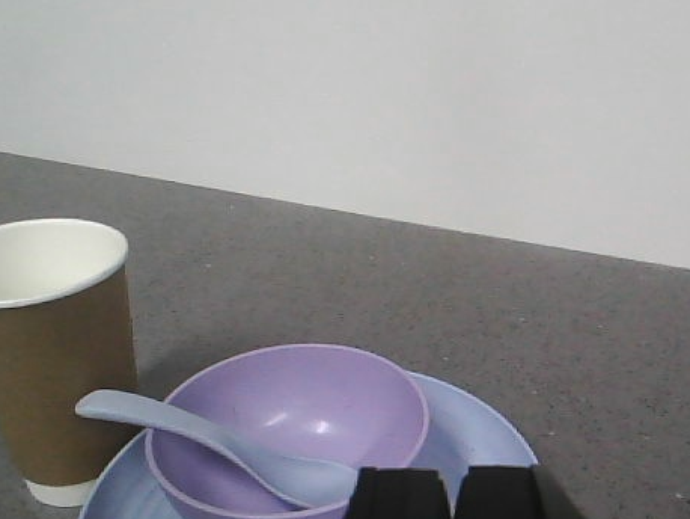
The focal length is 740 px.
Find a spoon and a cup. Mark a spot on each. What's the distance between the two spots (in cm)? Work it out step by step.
Spoon: at (303, 482), depth ≈ 39.2 cm
Cup: at (51, 340), depth ≈ 33.8 cm
Offset across the image ≈ 12.7 cm
Depth offset = 39.2 − 33.8 = 5.4 cm
Total distance = √(offset across the image² + depth offset²) = √(12.7² + 5.4²) = 13.8 cm
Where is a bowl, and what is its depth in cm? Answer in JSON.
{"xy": [339, 403], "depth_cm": 42.3}
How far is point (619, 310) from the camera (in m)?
0.593
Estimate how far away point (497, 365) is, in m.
0.520
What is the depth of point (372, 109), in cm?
68.9
